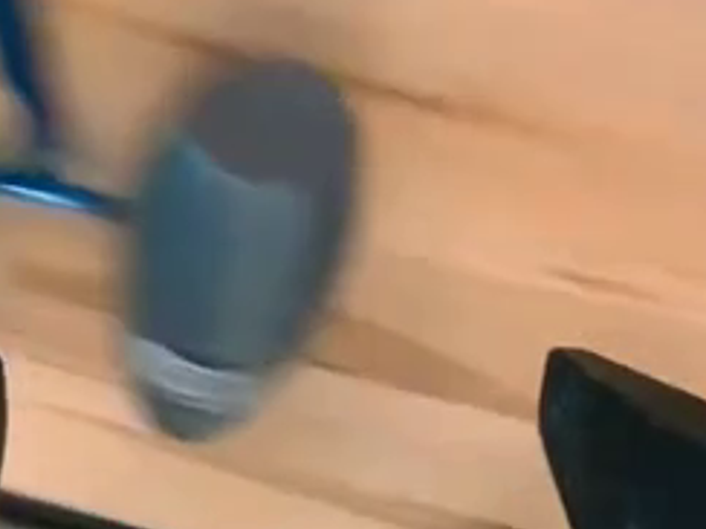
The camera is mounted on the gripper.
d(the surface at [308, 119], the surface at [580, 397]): 7.8 centimetres
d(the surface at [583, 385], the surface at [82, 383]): 18.4 centimetres
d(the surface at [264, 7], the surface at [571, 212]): 7.6 centimetres
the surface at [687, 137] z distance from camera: 18.8 centimetres
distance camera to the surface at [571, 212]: 20.2 centimetres
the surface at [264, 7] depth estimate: 17.7 centimetres
